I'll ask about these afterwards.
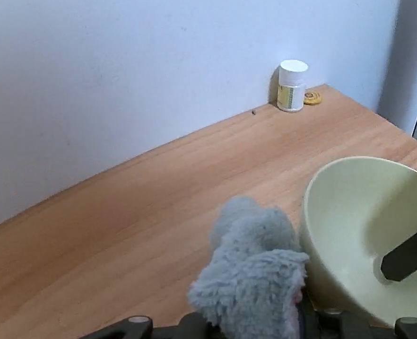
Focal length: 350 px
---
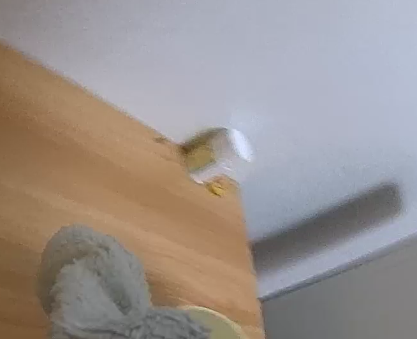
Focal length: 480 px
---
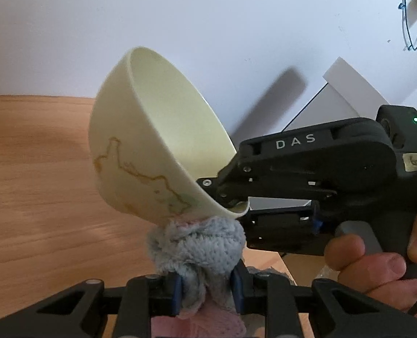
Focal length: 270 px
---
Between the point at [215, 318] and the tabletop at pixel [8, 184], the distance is 261 millimetres.
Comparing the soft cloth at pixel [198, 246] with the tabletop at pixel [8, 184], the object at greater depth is the tabletop.
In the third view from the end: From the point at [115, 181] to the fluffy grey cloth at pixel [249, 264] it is 340 millimetres.
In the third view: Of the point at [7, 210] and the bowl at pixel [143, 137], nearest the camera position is the bowl at pixel [143, 137].
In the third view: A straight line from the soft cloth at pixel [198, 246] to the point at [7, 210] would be 229 millimetres long.
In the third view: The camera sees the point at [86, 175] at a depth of 316 millimetres.
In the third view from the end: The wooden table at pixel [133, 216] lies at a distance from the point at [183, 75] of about 177 millimetres.
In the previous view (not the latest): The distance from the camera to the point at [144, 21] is 407 millimetres.
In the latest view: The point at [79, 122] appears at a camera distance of 364 millimetres.
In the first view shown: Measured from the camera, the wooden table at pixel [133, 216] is 381 millimetres away.
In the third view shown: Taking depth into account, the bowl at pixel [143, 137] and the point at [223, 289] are 77 millimetres apart.
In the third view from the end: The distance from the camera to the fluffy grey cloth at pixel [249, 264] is 108 millimetres.
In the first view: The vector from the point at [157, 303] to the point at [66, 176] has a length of 201 millimetres.
